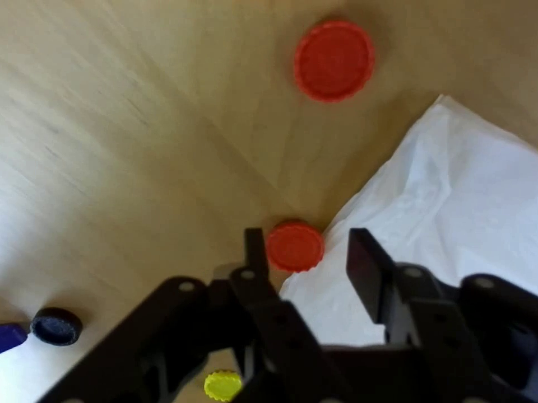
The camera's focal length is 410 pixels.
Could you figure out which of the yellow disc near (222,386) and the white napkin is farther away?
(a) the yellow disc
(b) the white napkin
(a) the yellow disc
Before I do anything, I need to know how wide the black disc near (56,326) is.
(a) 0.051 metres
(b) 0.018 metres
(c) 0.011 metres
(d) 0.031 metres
(d) 0.031 metres
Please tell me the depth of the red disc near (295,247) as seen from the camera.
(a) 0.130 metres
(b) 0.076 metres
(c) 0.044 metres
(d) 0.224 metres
(d) 0.224 metres
